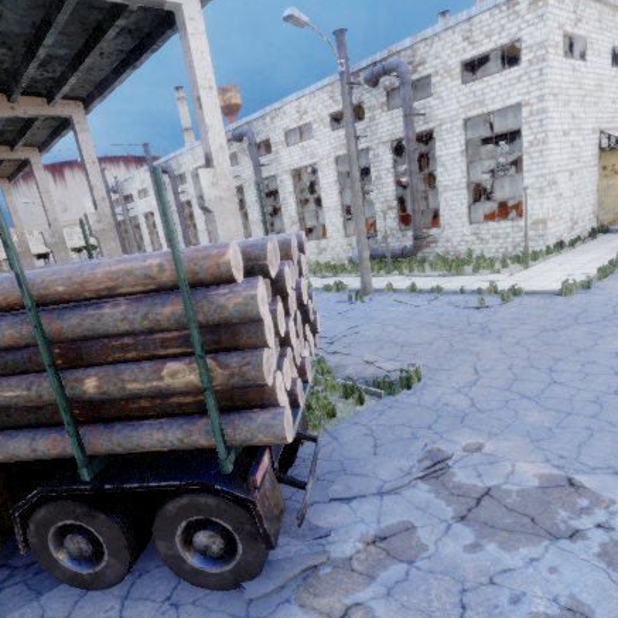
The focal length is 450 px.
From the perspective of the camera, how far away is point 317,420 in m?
7.88

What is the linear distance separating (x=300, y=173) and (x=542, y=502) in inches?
2252

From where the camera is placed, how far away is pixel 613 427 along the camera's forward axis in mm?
6782

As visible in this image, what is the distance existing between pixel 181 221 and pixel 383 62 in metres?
25.5

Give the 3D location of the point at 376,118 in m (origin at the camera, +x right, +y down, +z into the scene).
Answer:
(3.86, -10.85, 27.75)

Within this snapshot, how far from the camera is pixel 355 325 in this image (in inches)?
585

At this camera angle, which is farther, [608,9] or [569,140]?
[608,9]

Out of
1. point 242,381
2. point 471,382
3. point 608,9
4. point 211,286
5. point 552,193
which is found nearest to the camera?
point 242,381

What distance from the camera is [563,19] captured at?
21.6 metres

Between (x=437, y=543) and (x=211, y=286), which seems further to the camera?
(x=437, y=543)

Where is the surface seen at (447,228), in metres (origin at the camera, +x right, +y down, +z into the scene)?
(7.61, -4.28, 26.00)

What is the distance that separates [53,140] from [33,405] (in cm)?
1601

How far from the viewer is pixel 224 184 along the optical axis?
9.19 metres

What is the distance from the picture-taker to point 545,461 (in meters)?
6.17

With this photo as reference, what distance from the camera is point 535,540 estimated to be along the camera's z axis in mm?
4769

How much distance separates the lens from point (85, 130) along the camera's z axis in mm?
13943

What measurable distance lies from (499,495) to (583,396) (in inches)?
132

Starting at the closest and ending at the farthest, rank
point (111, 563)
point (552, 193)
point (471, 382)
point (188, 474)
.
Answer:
point (188, 474)
point (111, 563)
point (471, 382)
point (552, 193)

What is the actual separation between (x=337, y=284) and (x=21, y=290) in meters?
18.3

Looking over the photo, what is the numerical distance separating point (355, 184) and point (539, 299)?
26.9 feet

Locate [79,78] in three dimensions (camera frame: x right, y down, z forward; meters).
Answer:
(-6.04, -5.96, 12.37)

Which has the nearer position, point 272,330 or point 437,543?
point 272,330

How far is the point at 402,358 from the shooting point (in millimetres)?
11193
